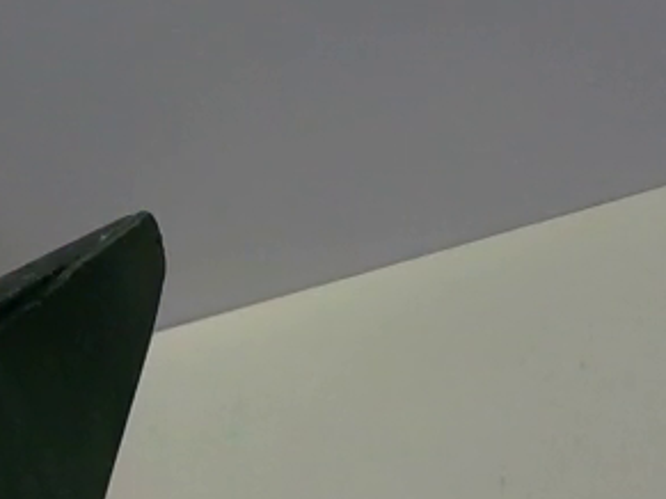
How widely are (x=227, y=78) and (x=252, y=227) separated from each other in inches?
6.35

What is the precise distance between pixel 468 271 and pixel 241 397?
0.230 meters

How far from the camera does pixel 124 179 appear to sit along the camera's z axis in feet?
2.839

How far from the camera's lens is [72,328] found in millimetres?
123

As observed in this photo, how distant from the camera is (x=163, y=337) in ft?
3.083

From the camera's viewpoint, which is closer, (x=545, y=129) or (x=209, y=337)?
(x=545, y=129)

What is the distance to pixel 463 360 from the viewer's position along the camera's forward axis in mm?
754

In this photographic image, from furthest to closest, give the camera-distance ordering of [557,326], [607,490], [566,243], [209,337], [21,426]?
[209,337]
[566,243]
[557,326]
[607,490]
[21,426]

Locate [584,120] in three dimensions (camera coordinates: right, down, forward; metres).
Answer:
(0.233, -0.118, 0.806)

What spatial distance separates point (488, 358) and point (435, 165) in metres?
0.195

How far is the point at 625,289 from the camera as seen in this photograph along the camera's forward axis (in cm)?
74.0

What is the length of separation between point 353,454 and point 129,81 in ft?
1.211

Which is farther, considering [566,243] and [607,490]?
[566,243]

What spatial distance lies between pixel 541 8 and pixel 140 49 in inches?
13.61

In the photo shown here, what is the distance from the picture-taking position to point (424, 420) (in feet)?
2.372

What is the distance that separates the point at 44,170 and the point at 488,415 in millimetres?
462

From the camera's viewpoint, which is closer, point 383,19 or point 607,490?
point 607,490

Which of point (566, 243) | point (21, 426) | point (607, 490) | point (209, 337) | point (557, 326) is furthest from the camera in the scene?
point (209, 337)

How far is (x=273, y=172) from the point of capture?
0.853 meters

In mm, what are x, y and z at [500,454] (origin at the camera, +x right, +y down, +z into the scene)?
(123, 148, 668)

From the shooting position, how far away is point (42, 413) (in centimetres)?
11.6

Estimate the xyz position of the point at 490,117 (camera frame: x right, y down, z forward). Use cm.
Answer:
(14.4, -12.0, 80.8)

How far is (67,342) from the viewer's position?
122 mm
